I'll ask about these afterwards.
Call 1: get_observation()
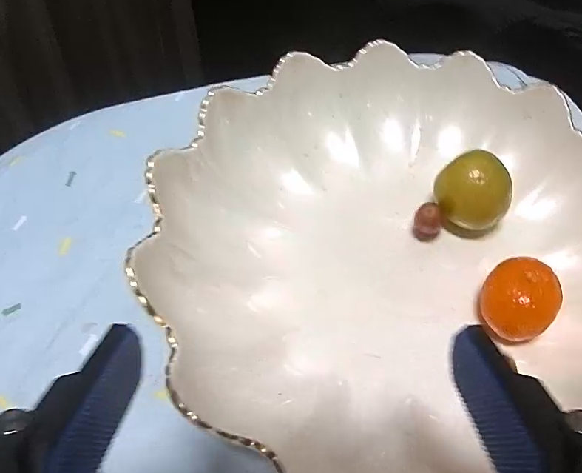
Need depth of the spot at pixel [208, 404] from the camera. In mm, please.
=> 158 mm
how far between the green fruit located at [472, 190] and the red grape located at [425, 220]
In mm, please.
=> 34 mm
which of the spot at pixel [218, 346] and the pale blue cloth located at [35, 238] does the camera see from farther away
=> the pale blue cloth located at [35, 238]
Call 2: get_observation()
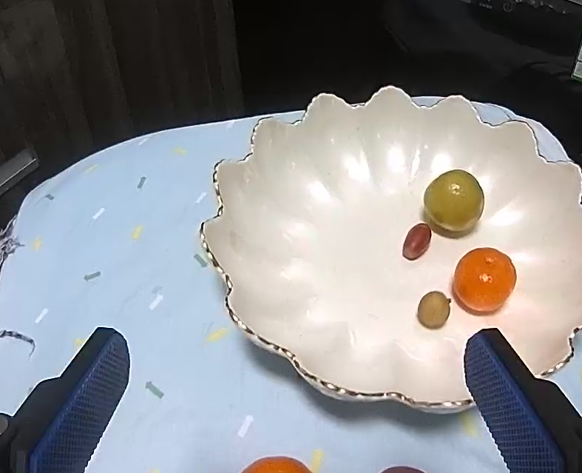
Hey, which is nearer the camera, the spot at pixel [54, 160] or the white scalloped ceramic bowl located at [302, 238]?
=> the white scalloped ceramic bowl located at [302, 238]
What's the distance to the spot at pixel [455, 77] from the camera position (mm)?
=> 552 mm
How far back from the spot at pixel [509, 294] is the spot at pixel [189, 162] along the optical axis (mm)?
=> 149 mm
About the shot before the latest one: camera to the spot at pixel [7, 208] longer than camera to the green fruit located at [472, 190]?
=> yes
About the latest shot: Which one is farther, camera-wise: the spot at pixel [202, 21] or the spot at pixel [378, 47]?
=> the spot at pixel [202, 21]
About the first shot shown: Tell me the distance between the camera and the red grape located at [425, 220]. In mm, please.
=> 258 mm
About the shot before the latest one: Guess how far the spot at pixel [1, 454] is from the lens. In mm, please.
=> 64 mm
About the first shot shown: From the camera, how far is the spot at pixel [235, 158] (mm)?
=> 263 mm
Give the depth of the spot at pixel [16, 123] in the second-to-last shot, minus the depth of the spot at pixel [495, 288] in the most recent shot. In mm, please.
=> 221 mm
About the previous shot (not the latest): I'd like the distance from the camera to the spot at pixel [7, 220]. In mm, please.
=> 288 mm
